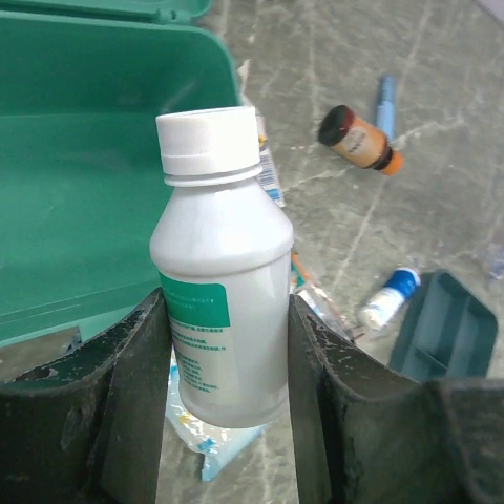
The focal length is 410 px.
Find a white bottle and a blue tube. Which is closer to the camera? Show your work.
White bottle: at (222, 242), depth ~ 11.1 cm
Blue tube: at (387, 83), depth ~ 49.9 cm
Depths: 11.1 < 49.9
Answer: white bottle
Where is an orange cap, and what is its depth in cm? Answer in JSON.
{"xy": [394, 167], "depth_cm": 46.5}
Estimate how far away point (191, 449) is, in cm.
35.6
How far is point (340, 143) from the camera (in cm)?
42.6
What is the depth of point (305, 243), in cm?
43.3
